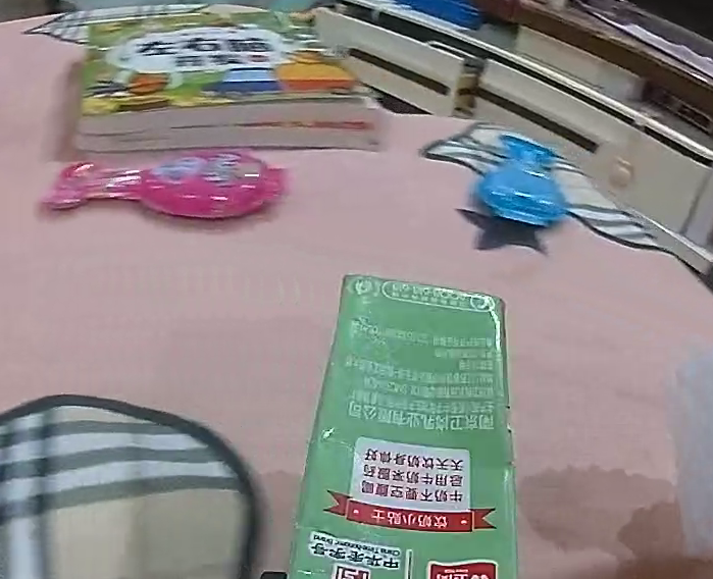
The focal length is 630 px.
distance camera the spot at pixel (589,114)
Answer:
1.270 m
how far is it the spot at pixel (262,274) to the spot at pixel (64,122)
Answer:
0.194 m
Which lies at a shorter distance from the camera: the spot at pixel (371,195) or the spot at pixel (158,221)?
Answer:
The spot at pixel (158,221)
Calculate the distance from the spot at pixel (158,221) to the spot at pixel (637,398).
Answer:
0.196 m
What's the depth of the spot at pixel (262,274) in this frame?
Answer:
0.230 m
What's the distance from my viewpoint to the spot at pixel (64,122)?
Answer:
0.332 m
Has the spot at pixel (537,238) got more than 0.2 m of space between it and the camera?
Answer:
Yes
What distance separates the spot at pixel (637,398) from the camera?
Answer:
0.202 m
